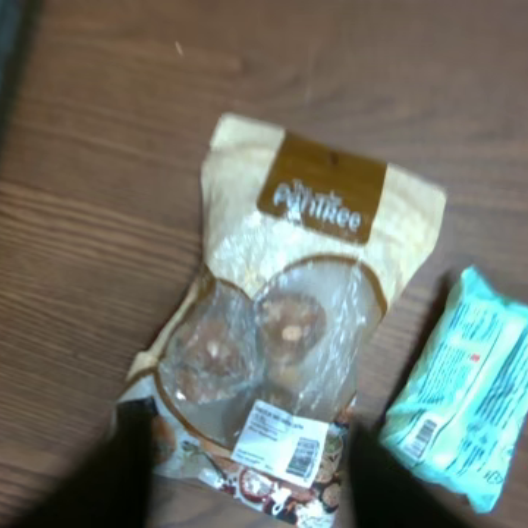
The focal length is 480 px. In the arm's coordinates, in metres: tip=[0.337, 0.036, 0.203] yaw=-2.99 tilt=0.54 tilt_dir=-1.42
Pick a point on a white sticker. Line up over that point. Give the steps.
White sticker: pixel (279, 448)
Going straight down, the gripper lands at: (244, 348)
Error right in the picture ≈ 0.020 m
Error up in the picture ≈ -0.055 m
Picture right, in the arm's axes = (cos(yaw), sin(yaw)) = (cos(-2.99), sin(-2.99)) = (-0.989, -0.151)
Picture up, in the arm's axes = (-sin(yaw), cos(yaw)) = (0.151, -0.989)
Move = error right × picture right + error up × picture up = 0.020 × (-0.989, -0.151) + (-0.055) × (0.151, -0.989) = (-0.028, 0.051) m
Goal = tip + move = (0.337, 0.036) + (-0.028, 0.051) = (0.309, 0.087) m
Length of the move = √((-0.028)² + 0.051²) = 0.058 m
Lined up to begin with (within 0.02 m)? 0.058 ≥ 0.02, so no
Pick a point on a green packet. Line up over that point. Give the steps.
Green packet: pixel (500, 343)
Going straight down, the gripper lands at: (244, 348)
Error right in the picture ≈ 0.149 m
Error up in the picture ≈ 0.004 m
Picture right, in the arm's axes = (cos(yaw), sin(yaw)) = (cos(-2.99), sin(-2.99)) = (-0.989, -0.151)
Picture up, in the arm's axes = (-sin(yaw), cos(yaw)) = (0.151, -0.989)
Move = error right × picture right + error up × picture up = 0.149 × (-0.989, -0.151) + 0.004 × (0.151, -0.989) = (-0.147, -0.026) m
Goal = tip + move = (0.337, 0.036) + (-0.147, -0.026) = (0.190, 0.010) m
Length of the move = √((-0.147)² + (-0.026)²) = 0.149 m
Lined up to begin with (within 0.02 m)? 0.149 ≥ 0.02, so no
